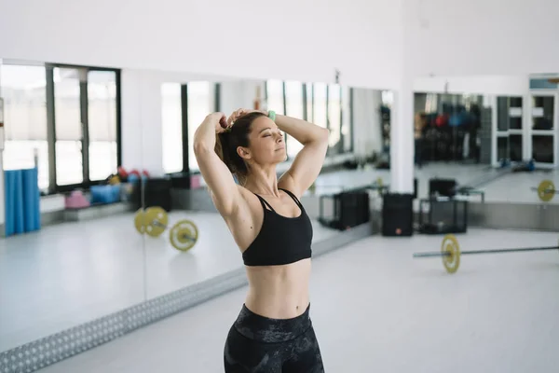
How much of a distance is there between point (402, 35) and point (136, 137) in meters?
5.49

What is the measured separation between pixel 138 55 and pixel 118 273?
170cm

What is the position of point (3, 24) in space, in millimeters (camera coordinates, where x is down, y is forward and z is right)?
(-1000, 4410, -1709)

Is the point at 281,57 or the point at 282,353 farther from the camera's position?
the point at 281,57

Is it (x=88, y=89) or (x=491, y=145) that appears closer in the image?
(x=88, y=89)

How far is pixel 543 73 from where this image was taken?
916 cm

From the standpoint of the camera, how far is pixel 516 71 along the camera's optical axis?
9312 millimetres

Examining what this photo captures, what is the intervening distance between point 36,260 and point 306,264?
2.71m

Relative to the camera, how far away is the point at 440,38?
975 centimetres

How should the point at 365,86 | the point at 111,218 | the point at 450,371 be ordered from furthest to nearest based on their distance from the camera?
the point at 365,86
the point at 111,218
the point at 450,371

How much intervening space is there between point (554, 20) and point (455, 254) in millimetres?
3780

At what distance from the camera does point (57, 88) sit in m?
4.97

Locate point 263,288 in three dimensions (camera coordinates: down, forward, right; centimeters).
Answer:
(38, 265, -6)

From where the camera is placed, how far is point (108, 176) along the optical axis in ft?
17.6

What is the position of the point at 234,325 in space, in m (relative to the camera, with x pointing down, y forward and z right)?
(0.53, 2.71, -0.17)

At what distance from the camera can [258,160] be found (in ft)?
8.95

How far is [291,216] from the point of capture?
273cm

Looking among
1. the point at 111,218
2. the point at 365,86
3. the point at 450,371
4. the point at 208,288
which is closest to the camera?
the point at 450,371

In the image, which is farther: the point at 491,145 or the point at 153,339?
the point at 491,145

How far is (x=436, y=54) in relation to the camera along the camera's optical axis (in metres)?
9.80

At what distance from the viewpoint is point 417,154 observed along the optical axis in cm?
1009

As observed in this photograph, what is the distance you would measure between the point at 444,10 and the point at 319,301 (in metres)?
5.10

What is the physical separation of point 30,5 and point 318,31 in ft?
13.3
